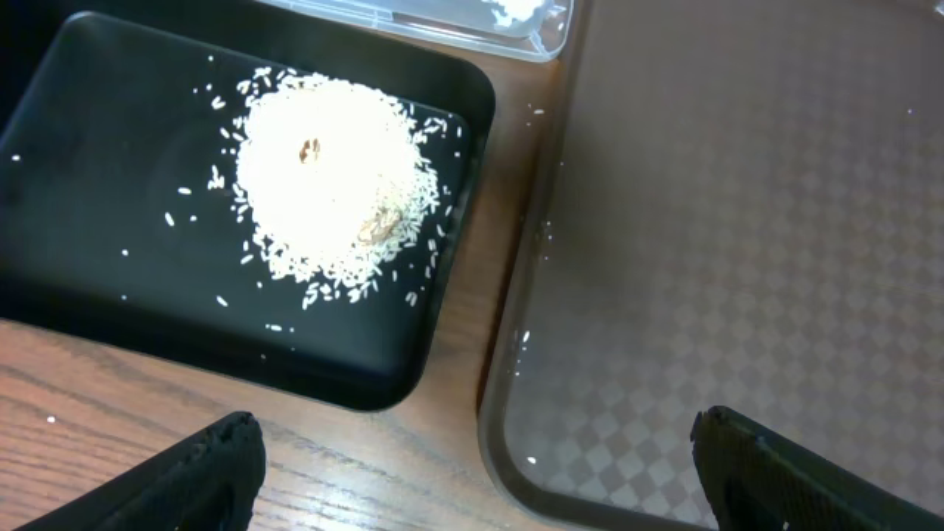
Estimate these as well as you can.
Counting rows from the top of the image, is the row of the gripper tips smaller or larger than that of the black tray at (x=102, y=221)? The row number is larger for the gripper tips.
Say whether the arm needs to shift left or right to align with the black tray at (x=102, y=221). To center on the black tray at (x=102, y=221), the arm must translate left.
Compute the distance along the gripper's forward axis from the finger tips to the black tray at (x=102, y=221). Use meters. Along the tool axis, the black tray at (x=102, y=221) sits beyond the tool tip by 0.170 m.
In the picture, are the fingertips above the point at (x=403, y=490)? Yes.
